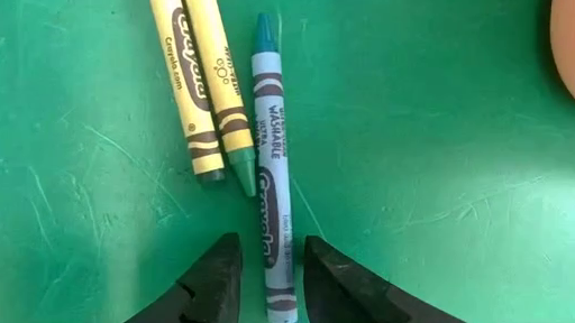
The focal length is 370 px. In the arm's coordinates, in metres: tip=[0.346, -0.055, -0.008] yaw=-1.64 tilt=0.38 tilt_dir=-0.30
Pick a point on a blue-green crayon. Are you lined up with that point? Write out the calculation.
Blue-green crayon: at (270, 197)
Spot straight below the gripper: (277, 258)
Error right in the image ~ -0.004 m
Error up in the image ~ 0.018 m
Image right, in the arm's axes = (cos(yaw), sin(yaw)) = (cos(-1.64), sin(-1.64)) = (-0.069, -0.998)
Image up, in the arm's axes = (-sin(yaw), cos(yaw)) = (0.998, -0.069)
Move = error right * image right + error up * image up = -0.004 * (-0.069, -0.998) + 0.018 * (0.998, -0.069) = (0.018, 0.003) m
New position = tip + move = (0.346, -0.055) + (0.018, 0.003) = (0.364, -0.052) m
Length of the move = sqrt(0.018**2 + 0.003**2) = 0.018 m
Lined up (within 0.02 m)? 0.018 < 0.02, so yes
